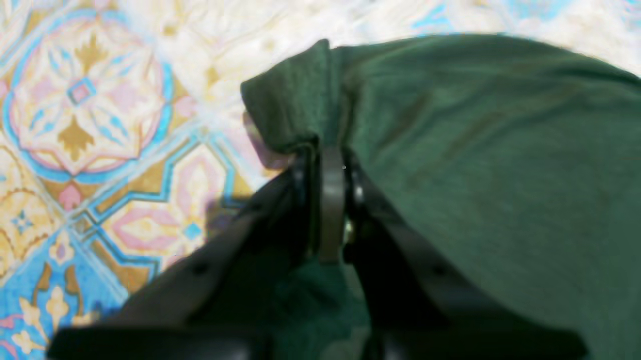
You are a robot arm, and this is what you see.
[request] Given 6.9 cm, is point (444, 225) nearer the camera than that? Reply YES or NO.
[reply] NO
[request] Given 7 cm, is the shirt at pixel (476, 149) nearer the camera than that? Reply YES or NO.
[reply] NO
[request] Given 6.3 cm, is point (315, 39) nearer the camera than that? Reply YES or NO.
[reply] NO
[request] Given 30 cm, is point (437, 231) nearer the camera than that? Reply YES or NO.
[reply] YES
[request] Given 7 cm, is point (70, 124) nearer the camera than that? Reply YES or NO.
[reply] NO
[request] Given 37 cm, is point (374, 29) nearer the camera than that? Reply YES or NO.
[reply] YES
